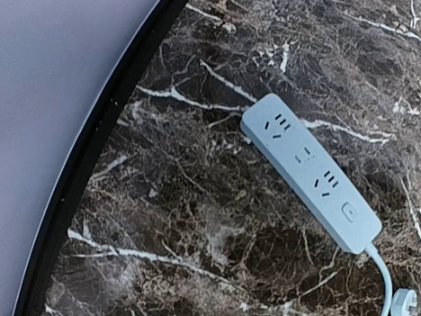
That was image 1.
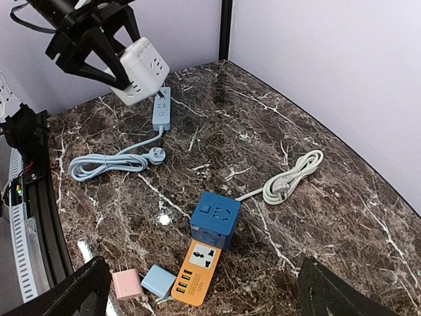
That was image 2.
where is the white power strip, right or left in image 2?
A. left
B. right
A

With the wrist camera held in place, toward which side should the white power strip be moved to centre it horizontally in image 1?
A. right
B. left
B

